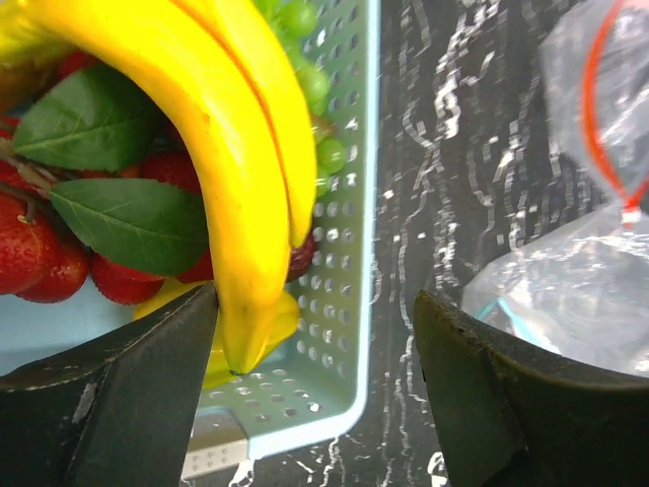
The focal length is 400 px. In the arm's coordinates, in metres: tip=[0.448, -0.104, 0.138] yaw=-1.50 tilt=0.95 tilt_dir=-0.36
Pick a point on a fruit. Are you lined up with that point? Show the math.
Fruit: pixel (27, 244)
Where the gripper would land if lowered straight down: (219, 269)
Error right in the image ≈ -0.094 m
Error up in the image ≈ 0.020 m
Image right, in the arm's axes = (cos(yaw), sin(yaw)) = (cos(-1.50), sin(-1.50)) = (0.071, -0.997)
Image up, in the arm's axes = (-sin(yaw), cos(yaw)) = (0.997, 0.071)
Move = error right * image right + error up * image up = -0.094 * (0.071, -0.997) + 0.020 * (0.997, 0.071) = (0.013, 0.095) m
Target = tip + move = (0.448, -0.104) + (0.013, 0.095) = (0.461, -0.009) m
Length of the move = sqrt(0.013^2 + 0.095^2) = 0.096 m
Lined up (within 0.02 m)? 0.096 >= 0.02, so no
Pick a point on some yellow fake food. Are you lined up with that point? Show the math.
Yellow fake food: pixel (210, 61)
Where the gripper would land if lowered straight down: (219, 269)
Error right in the image ≈ -0.040 m
Error up in the image ≈ 0.077 m
Image right, in the arm's axes = (cos(yaw), sin(yaw)) = (cos(-1.50), sin(-1.50)) = (0.071, -0.997)
Image up, in the arm's axes = (-sin(yaw), cos(yaw)) = (0.997, 0.071)
Move = error right * image right + error up * image up = -0.040 * (0.071, -0.997) + 0.077 * (0.997, 0.071) = (0.074, 0.045) m
Target = tip + move = (0.448, -0.104) + (0.074, 0.045) = (0.522, -0.059) m
Length of the move = sqrt(0.074^2 + 0.045^2) = 0.087 m
Lined up (within 0.02 m)? 0.087 >= 0.02, so no
